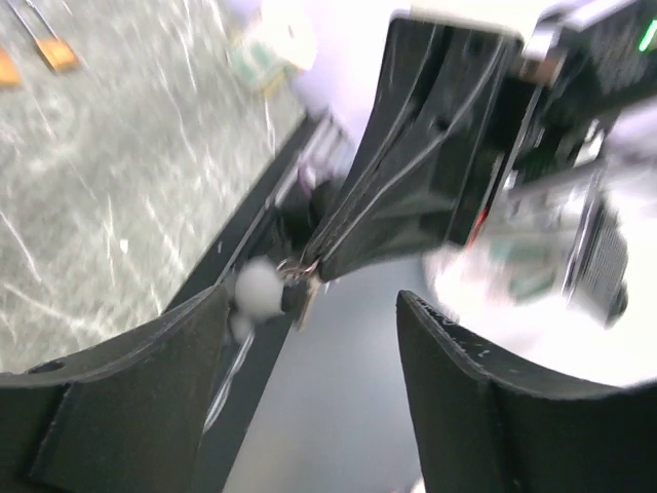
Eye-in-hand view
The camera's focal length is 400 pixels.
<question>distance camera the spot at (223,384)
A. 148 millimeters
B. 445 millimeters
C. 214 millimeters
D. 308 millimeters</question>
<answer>B. 445 millimeters</answer>
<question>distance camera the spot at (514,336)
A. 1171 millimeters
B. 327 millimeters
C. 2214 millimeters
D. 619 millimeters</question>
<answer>A. 1171 millimeters</answer>
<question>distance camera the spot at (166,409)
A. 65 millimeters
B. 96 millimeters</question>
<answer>B. 96 millimeters</answer>
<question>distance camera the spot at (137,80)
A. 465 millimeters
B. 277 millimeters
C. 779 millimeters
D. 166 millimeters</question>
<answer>A. 465 millimeters</answer>
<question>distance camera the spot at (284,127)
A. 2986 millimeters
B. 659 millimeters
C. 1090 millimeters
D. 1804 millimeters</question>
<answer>B. 659 millimeters</answer>
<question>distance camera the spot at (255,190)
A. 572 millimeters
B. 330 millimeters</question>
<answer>A. 572 millimeters</answer>
